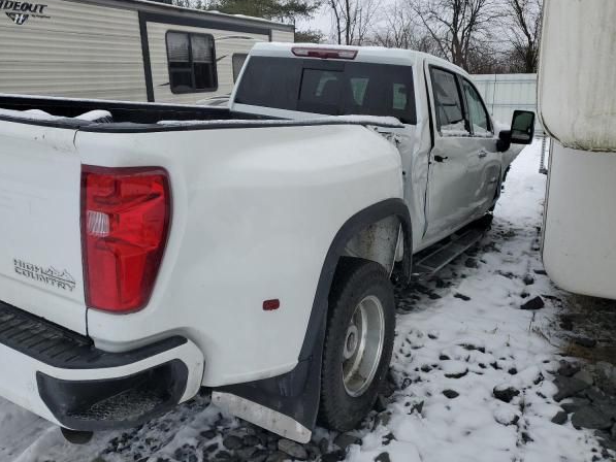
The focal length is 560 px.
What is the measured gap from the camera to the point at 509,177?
9275mm

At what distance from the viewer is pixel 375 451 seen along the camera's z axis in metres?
2.59

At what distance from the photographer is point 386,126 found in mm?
3442

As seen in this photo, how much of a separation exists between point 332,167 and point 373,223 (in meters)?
0.55

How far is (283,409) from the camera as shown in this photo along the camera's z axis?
233 centimetres

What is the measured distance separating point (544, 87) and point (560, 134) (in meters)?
0.20

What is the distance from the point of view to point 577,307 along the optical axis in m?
4.15

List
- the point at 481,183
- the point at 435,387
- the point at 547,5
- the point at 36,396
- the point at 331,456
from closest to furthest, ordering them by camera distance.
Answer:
1. the point at 36,396
2. the point at 547,5
3. the point at 331,456
4. the point at 435,387
5. the point at 481,183

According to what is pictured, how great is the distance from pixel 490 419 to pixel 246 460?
127 centimetres

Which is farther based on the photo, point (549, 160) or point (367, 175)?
point (549, 160)

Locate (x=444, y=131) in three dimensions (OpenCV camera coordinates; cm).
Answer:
(98, -72, 399)

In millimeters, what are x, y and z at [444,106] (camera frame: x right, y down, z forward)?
(1007, -919, 4095)

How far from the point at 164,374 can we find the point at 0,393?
58 cm

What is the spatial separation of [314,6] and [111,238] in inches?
1074

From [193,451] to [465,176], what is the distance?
3.07 meters

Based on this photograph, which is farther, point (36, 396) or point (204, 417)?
point (204, 417)

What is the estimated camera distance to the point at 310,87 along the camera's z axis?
4051 mm

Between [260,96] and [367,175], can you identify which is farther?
[260,96]

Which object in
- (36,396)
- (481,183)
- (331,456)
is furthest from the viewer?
(481,183)

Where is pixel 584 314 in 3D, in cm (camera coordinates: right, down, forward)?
(202, 61, 405)

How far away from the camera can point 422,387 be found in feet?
10.3

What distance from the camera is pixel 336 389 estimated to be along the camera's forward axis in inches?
99.0

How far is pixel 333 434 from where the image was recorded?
271 centimetres
